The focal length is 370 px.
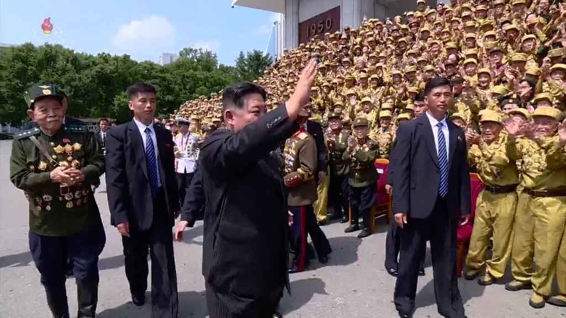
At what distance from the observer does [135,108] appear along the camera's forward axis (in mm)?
3391

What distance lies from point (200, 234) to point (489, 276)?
4185mm

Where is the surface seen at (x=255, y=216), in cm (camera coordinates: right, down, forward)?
(-14, 28, 186)

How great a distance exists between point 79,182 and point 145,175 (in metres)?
0.52

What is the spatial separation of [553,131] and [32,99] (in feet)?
14.8

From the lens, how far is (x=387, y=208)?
638 cm

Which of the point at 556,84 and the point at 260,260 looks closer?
the point at 260,260

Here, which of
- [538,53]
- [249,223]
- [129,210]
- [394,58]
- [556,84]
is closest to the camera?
[249,223]

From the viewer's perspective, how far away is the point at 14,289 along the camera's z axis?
4.16 m

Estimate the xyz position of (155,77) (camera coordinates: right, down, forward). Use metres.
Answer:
(-13.91, -8.90, 40.94)

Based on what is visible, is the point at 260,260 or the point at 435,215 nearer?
the point at 260,260

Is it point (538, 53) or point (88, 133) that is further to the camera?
point (538, 53)

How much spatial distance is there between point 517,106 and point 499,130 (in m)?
1.37

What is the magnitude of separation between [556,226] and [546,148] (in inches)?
29.0

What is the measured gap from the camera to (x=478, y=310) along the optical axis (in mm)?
3512

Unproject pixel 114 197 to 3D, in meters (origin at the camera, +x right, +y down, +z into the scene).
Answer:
(-1.44, 0.33, 3.21)

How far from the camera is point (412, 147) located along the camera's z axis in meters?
3.34

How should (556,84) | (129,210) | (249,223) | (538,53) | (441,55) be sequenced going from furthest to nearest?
1. (441,55)
2. (538,53)
3. (556,84)
4. (129,210)
5. (249,223)

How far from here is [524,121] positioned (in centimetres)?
377

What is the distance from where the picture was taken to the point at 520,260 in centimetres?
382

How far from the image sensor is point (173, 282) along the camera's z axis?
10.9ft

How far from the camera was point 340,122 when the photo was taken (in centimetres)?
710

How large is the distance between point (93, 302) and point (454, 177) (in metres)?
3.36
